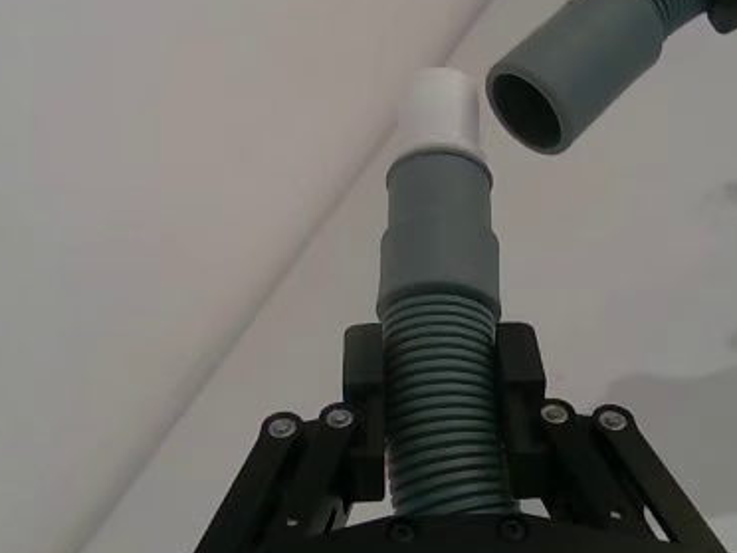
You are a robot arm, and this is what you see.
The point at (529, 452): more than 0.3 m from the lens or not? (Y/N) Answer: N
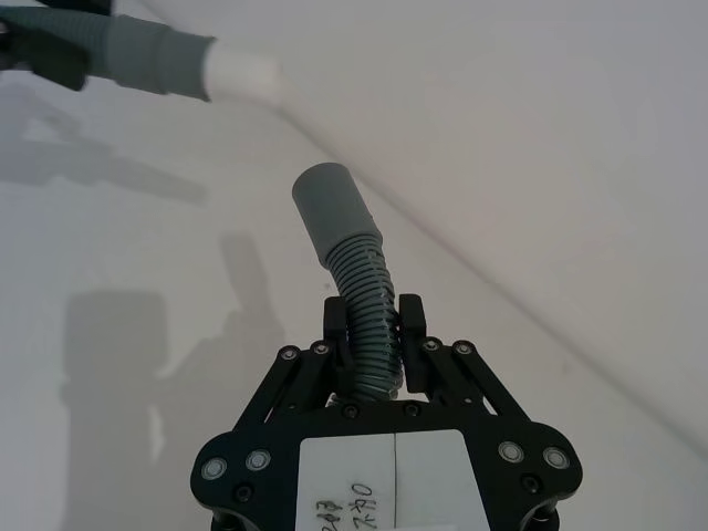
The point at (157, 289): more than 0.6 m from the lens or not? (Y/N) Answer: N
